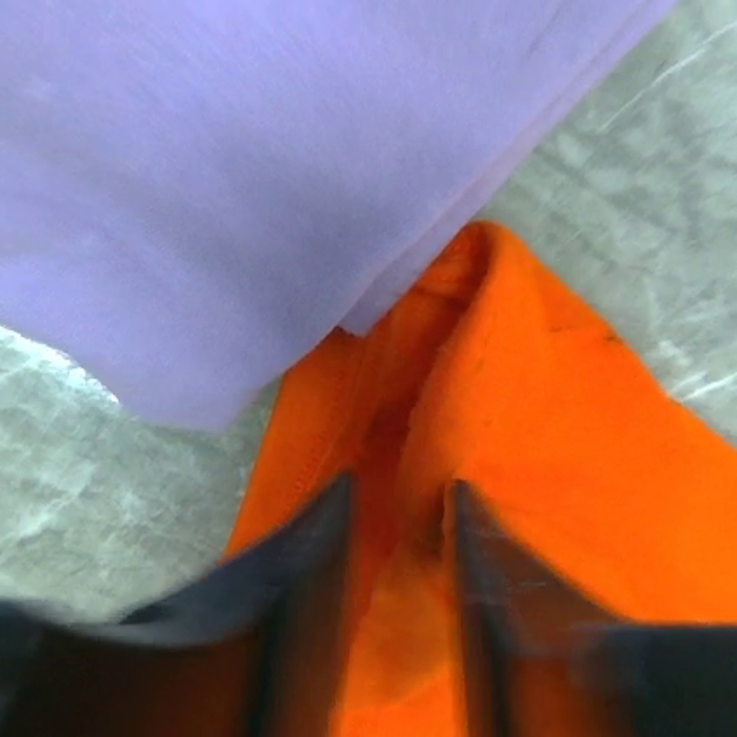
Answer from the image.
For the lavender shirt at [174, 181] to get to the orange cloth at [494, 385], it must be dragged across the image to the right.
the on-screen vertical direction for getting the orange cloth at [494, 385] to the lavender shirt at [174, 181] is up
